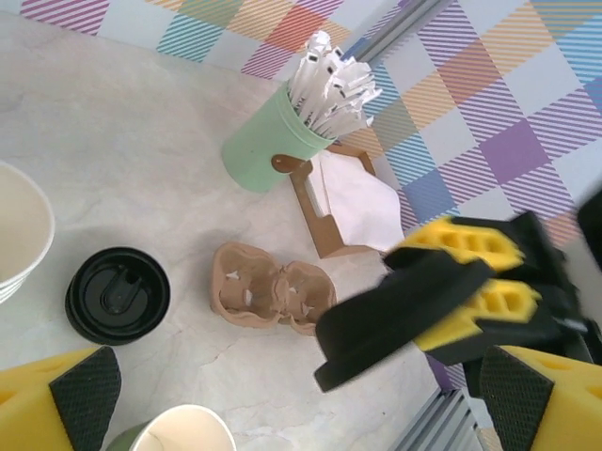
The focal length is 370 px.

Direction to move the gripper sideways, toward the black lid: left.
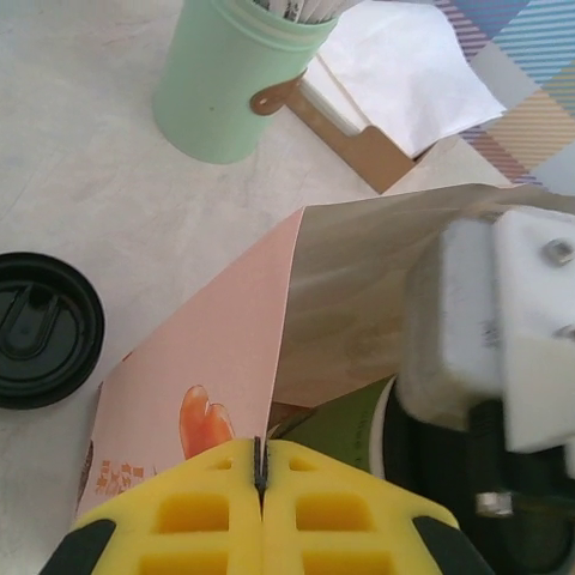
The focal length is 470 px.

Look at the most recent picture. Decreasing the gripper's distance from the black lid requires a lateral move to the left.
